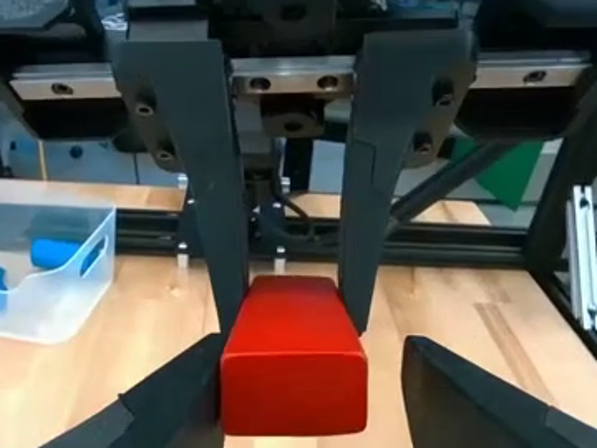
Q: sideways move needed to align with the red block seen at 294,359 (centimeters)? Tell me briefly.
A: Estimate: 0.6 cm to the left.
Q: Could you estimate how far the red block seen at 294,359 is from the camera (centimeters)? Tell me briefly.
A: 9.4 cm, roughly.
